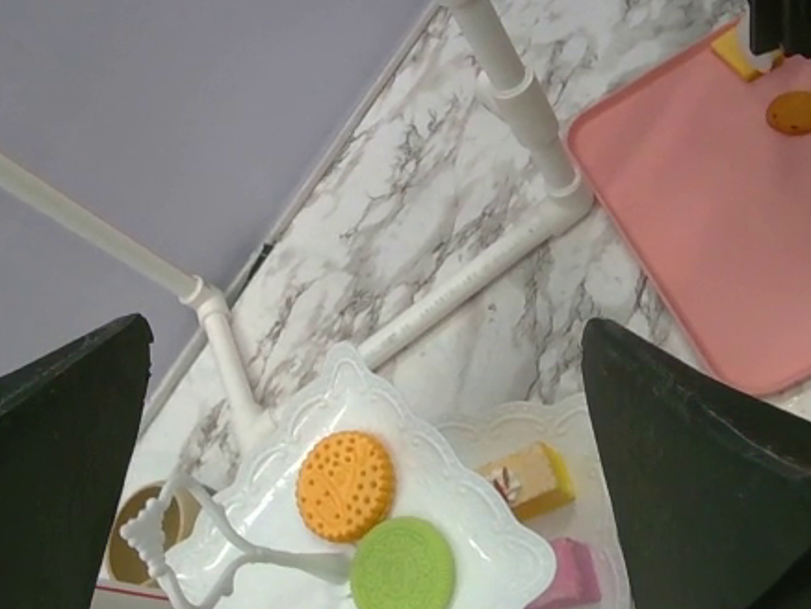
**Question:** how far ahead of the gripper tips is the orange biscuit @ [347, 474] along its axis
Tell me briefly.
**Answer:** Something like 1.8 inches.

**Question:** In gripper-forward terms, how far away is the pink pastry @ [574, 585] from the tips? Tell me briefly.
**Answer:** 0.6 inches or so.

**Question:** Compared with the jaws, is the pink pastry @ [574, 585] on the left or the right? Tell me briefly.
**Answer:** Right, no doubt.

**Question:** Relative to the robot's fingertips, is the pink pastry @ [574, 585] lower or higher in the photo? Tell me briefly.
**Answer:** In the photo, the pink pastry @ [574, 585] appears lower than the robot's fingertips.

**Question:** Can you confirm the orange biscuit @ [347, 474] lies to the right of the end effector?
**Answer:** Nope

